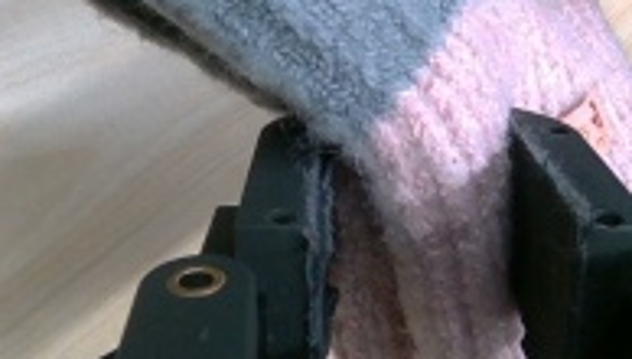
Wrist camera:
(1) How far away from the viewer does the pink cuff at (x=444, y=207) sit?
Solution: It's roughly 9.2 centimetres from the lens.
(2) Give me the depth of pixel (x=1, y=236).
Solution: 19.9 centimetres or so.
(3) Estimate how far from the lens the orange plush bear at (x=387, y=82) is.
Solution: There isn't an orange plush bear in this view.
(4) What's the distance from my viewpoint to pixel (x=131, y=269)?
Solution: I'd say 21.3 centimetres.
